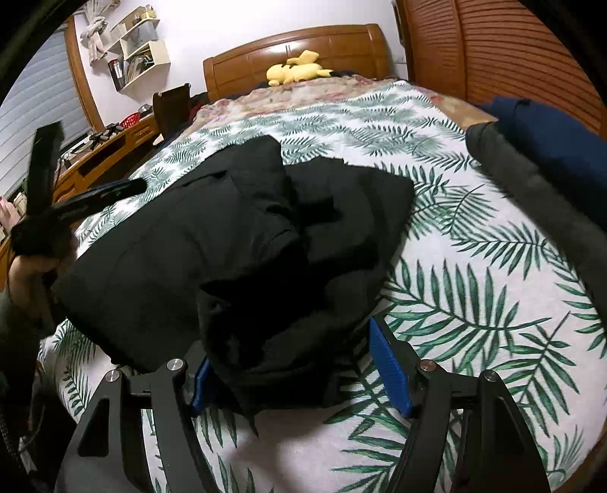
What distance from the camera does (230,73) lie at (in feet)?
4.84

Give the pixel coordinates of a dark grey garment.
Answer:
[531,197]

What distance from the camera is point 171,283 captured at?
125 millimetres

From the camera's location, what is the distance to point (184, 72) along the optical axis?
1.45m

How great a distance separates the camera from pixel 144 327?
0.12 m

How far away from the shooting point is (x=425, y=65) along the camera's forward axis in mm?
934

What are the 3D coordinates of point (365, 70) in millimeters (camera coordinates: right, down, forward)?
(461, -1313, 1347)

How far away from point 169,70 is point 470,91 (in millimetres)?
2230

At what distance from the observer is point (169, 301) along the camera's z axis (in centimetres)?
12.4

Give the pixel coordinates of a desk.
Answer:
(99, 152)

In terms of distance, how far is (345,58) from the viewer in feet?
4.33

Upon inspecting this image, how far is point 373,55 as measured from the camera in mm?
1269

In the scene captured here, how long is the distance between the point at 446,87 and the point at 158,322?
1.36m

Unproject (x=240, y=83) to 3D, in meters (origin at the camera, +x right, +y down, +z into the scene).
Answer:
(-0.506, -1.336, 1.531)

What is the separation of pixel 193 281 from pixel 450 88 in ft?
4.20
